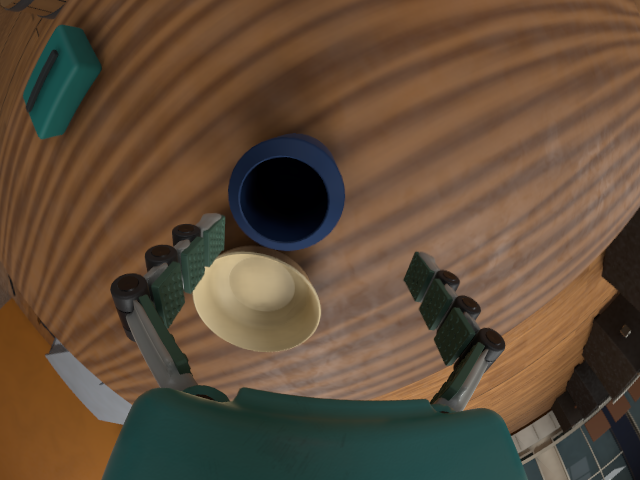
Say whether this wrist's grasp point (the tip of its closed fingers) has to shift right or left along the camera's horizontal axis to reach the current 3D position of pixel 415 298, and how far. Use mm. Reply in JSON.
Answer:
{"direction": "right", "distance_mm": 56}

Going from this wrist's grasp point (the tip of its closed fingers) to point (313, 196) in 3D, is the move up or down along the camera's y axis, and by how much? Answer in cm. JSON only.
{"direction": "up", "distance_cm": 4.9}

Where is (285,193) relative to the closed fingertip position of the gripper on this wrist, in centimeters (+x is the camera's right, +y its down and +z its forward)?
(-3.4, -5.2, 9.4)

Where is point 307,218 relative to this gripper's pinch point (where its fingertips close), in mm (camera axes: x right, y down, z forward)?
(-11, -25, 78)

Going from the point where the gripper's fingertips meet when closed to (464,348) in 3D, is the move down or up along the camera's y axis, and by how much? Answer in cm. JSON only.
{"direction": "down", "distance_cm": 4.1}

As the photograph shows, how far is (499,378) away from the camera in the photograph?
68.48 inches

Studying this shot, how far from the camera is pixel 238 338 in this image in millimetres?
282

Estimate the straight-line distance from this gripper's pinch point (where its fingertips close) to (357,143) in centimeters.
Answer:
12.9

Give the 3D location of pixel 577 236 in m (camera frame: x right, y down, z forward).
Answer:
(0.444, -0.006, 0.271)

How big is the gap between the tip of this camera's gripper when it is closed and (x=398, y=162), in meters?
0.14

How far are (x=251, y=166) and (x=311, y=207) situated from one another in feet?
0.36

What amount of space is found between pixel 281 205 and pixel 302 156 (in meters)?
0.11

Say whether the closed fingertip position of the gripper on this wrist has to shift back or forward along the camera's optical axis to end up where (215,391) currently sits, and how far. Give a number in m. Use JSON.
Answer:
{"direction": "back", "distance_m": 0.101}

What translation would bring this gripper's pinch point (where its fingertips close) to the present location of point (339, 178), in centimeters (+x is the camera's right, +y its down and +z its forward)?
(1.2, -4.5, 0.7)

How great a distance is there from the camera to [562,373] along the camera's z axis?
80.41 inches

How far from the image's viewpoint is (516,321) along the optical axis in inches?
13.65

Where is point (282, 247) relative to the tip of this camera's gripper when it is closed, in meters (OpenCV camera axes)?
(-0.026, -0.001, 0.025)

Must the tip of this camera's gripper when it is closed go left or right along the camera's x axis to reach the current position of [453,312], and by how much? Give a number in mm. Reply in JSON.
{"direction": "right", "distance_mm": 61}

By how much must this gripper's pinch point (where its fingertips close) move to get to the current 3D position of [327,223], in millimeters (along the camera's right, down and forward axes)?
(5, -17, 15)

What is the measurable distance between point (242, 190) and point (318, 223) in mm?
66
